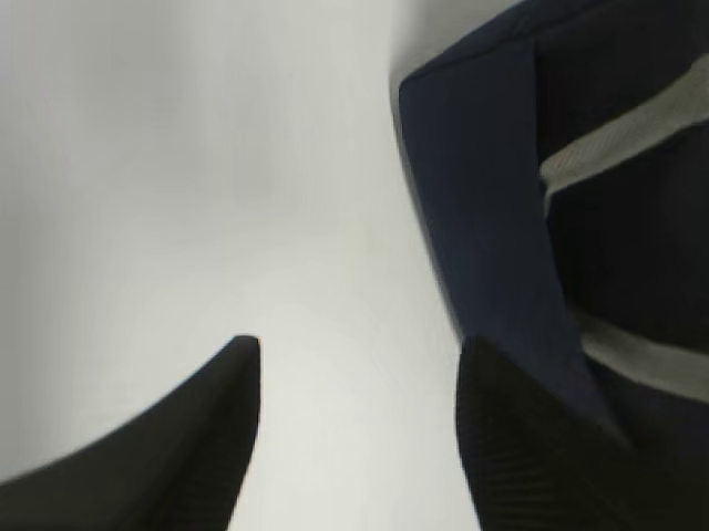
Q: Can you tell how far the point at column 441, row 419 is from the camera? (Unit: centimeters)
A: The depth is 37.0 centimeters.
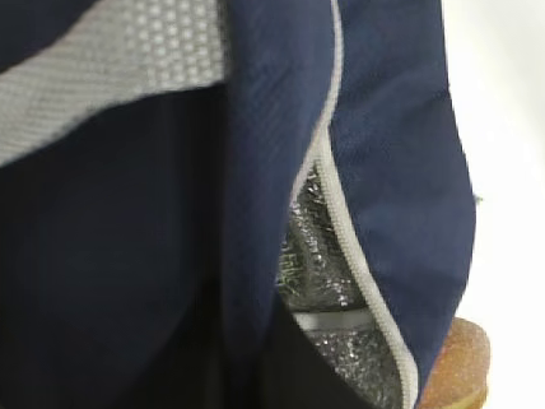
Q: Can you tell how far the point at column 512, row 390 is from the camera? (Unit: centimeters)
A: The depth is 45.6 centimeters.
